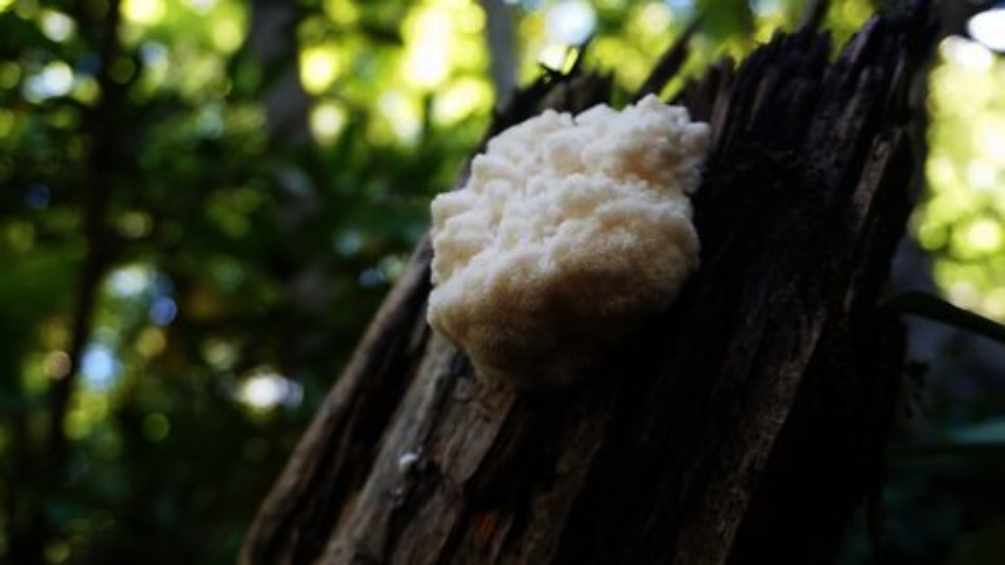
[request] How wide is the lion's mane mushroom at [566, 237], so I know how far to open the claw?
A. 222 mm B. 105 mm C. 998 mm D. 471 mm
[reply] B
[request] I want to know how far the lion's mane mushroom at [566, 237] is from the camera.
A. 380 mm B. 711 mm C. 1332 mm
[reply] A
